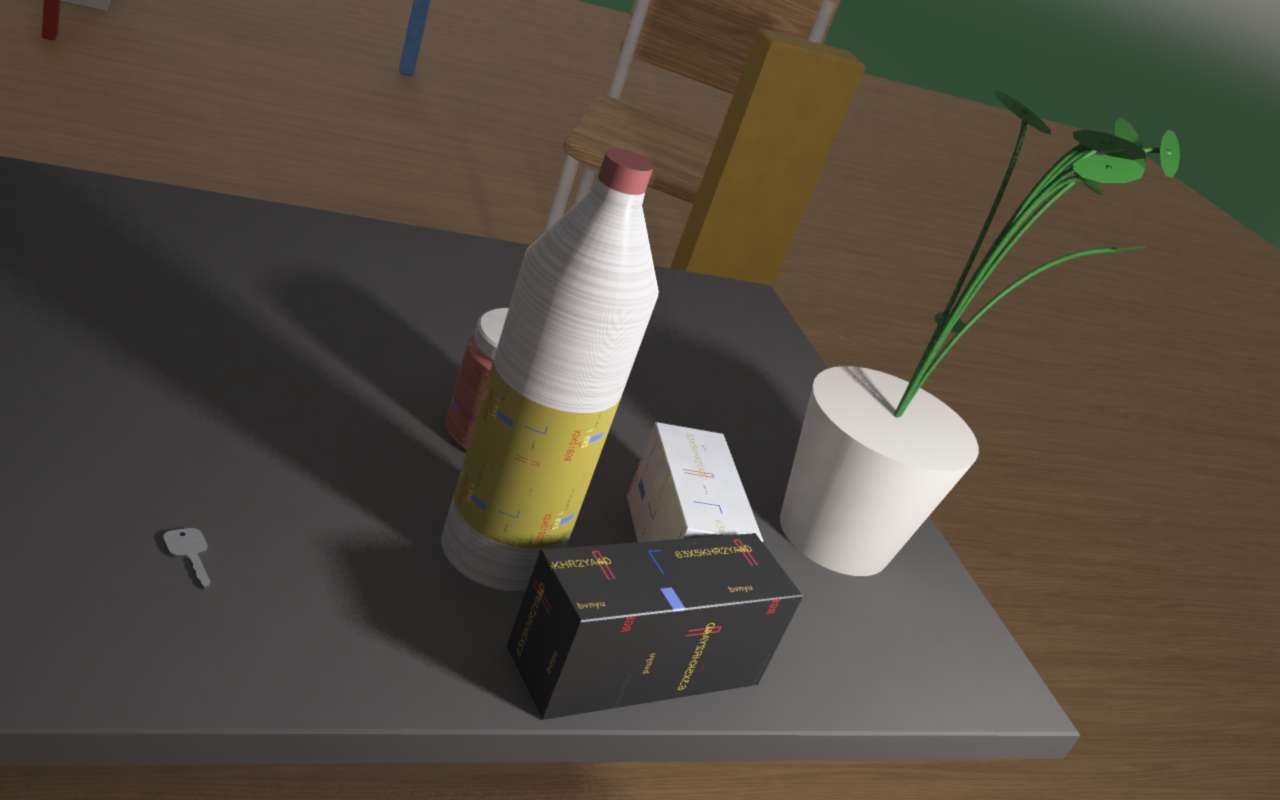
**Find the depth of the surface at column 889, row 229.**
4009mm

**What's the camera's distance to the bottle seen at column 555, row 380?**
746mm

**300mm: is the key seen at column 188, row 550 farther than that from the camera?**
Yes

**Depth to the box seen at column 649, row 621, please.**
733mm

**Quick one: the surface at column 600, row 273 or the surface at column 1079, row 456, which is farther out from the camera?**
The surface at column 1079, row 456

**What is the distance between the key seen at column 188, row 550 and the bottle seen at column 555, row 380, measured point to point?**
262mm

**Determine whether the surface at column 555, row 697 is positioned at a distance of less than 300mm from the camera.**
No

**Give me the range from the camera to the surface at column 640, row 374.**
1151mm

